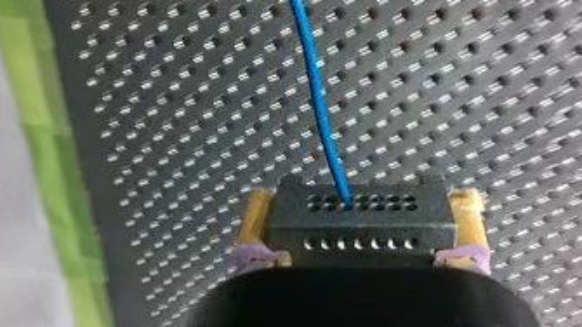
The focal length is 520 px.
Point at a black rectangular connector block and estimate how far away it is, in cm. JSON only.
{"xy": [360, 211], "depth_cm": 10.7}
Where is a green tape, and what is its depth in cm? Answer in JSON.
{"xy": [30, 84], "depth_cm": 36.4}
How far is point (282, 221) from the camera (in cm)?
10.7
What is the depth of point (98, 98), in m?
0.360
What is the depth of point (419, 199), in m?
0.109
